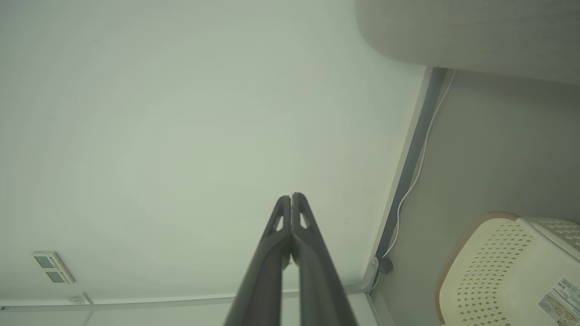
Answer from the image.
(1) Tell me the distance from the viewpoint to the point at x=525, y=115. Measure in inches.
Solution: Roughly 16.7 inches.
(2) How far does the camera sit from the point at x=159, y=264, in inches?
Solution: I'd estimate 33.4 inches.
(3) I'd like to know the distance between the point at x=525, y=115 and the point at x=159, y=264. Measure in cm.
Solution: Best guess: 115.9 centimetres.
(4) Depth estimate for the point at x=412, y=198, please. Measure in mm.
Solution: About 791 millimetres.
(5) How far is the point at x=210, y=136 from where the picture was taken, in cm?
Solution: Roughly 65.3 centimetres from the viewpoint.
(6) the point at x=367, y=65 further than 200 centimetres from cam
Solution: no
